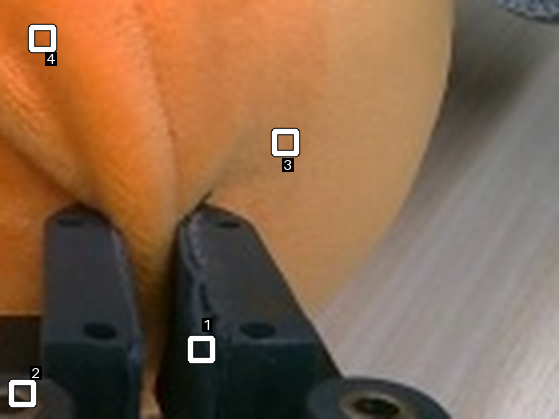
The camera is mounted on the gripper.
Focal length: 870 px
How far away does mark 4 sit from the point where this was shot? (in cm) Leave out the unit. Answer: 8.4
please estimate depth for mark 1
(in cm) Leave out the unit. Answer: 7.6
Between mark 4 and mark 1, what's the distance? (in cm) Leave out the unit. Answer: 3.5
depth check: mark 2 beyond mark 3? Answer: No.
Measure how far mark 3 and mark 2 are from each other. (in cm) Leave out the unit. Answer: 4.5
